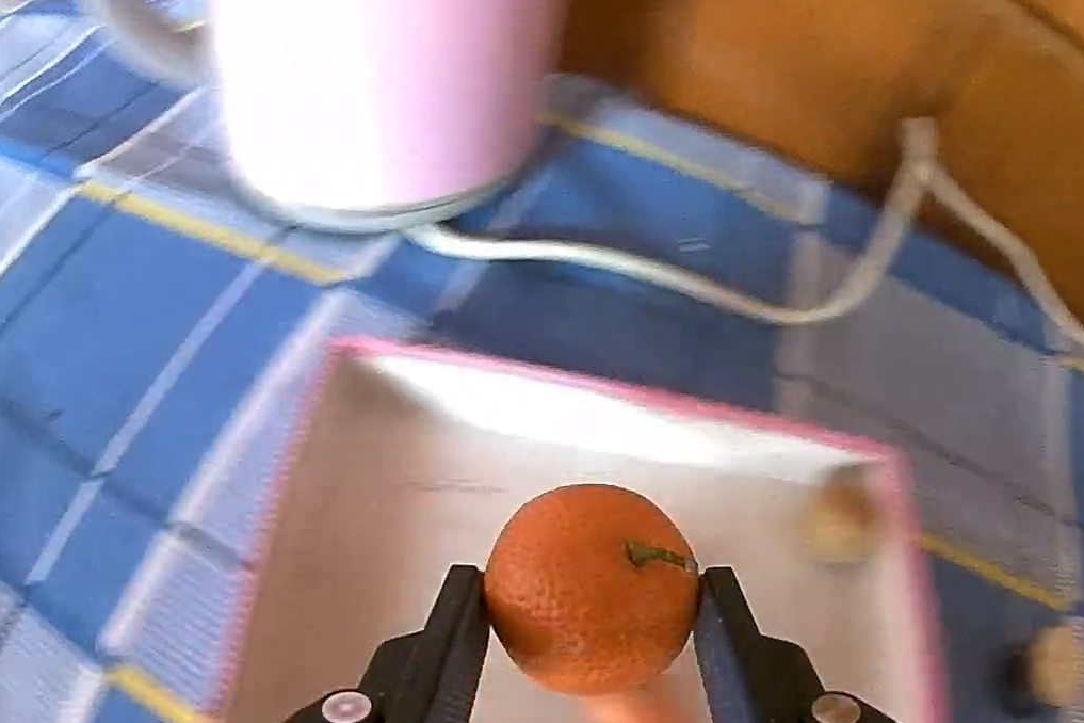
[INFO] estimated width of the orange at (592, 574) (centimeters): 4
